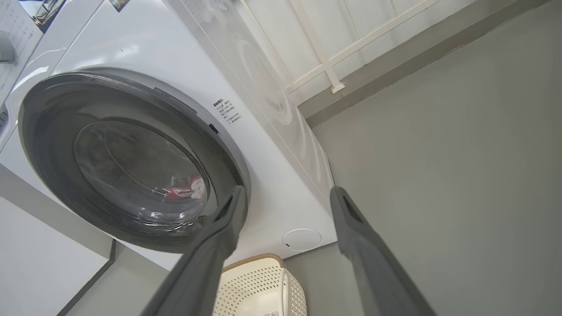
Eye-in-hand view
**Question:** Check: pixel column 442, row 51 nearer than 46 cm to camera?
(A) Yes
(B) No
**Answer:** B

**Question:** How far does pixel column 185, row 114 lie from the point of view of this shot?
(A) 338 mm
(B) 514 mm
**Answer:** A

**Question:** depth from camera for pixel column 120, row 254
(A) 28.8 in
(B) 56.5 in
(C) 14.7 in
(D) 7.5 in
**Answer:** B

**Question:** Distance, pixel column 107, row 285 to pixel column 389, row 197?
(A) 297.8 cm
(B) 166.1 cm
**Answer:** B

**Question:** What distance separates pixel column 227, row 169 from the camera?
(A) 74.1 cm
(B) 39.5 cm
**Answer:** B

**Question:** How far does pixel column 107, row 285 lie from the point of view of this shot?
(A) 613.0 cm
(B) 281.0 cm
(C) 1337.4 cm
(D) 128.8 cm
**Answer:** D

